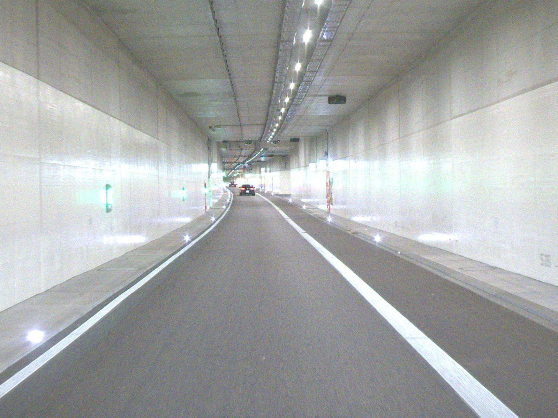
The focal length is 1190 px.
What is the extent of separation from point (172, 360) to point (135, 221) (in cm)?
1658

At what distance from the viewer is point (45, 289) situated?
16389mm

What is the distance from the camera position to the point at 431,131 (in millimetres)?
31824

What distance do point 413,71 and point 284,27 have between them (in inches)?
414

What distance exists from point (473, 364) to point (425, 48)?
64.5 feet

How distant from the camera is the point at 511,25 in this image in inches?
844

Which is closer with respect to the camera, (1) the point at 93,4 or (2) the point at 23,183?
(2) the point at 23,183

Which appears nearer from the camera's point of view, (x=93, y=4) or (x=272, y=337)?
(x=272, y=337)

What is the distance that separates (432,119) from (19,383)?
23467 mm

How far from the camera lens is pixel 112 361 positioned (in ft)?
35.1

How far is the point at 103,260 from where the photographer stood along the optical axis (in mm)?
22151

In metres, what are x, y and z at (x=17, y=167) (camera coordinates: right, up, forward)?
(-3.24, 0.51, 14.81)

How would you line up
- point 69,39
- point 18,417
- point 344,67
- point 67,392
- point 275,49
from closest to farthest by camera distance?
point 18,417, point 67,392, point 69,39, point 275,49, point 344,67

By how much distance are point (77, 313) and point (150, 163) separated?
55.8ft

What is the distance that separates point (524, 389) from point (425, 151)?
24375 mm

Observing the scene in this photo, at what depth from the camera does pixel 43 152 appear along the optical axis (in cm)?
1646

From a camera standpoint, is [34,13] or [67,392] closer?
[67,392]

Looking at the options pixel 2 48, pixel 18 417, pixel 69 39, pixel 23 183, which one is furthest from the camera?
pixel 69 39

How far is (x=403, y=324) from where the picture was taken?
45.6 ft

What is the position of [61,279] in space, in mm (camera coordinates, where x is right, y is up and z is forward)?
(-3224, -1042, 17665)

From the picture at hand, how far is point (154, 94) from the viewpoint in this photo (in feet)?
108

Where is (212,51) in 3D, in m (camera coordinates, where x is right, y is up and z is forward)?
(-1.62, 3.85, 29.30)

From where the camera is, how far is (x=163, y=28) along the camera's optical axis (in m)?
25.2
